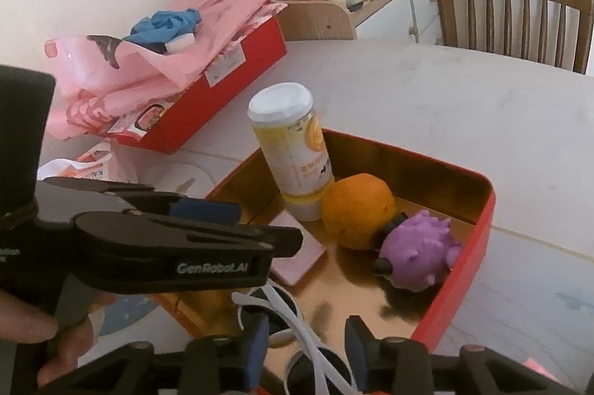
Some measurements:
How wide is the white-capped yellow bottle @ (285,122), for grasping purposes, in metres? Format: JSON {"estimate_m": 0.043}
Checking: how far is the white-capped yellow bottle @ (285,122) from my camera right now, in metres? Format: JSON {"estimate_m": 0.226}
What's the length of the vector from the white-capped yellow bottle @ (285,122) to the purple spiky toy @ (419,251), in metres? Format: JSON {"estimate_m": 0.115}
